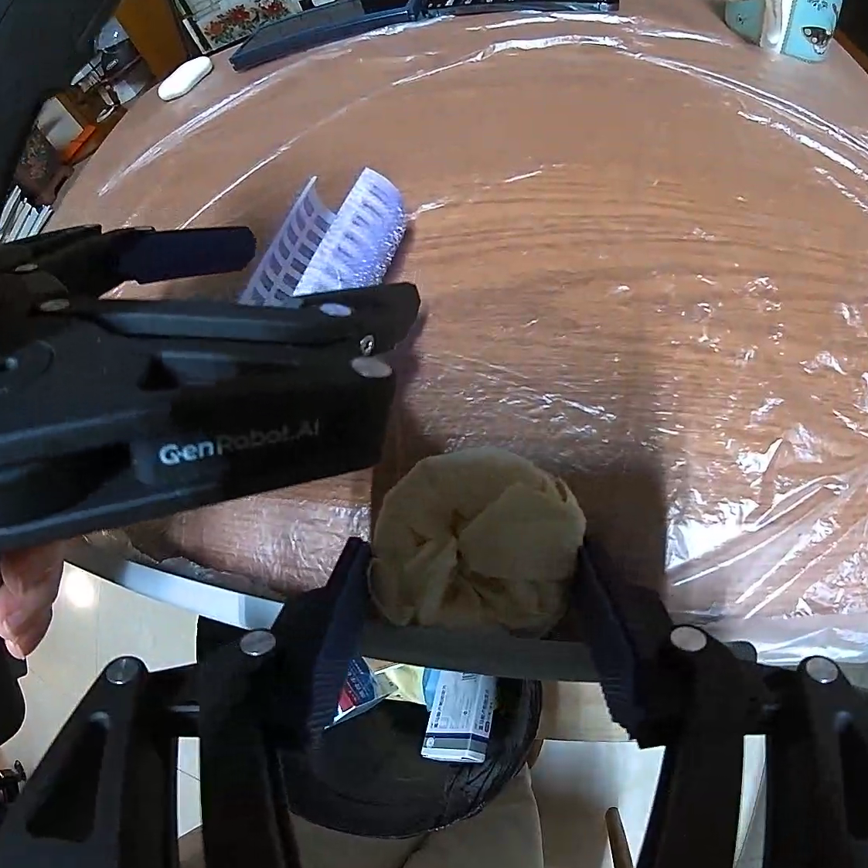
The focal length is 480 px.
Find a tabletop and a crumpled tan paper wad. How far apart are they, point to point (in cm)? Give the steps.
Tabletop: at (651, 265), depth ≈ 15.1 cm
Crumpled tan paper wad: at (478, 539), depth ≈ 10.8 cm
Offset across the image ≈ 10.4 cm
Depth offset = 15.1 − 10.8 = 4.3 cm
Total distance = √(offset across the image² + depth offset²) = √(10.4² + 4.3²) = 11.3 cm
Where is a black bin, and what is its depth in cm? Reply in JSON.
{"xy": [420, 767], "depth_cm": 30.2}
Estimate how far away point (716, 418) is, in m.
0.131
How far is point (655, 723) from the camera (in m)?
0.063
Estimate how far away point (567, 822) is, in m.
0.722
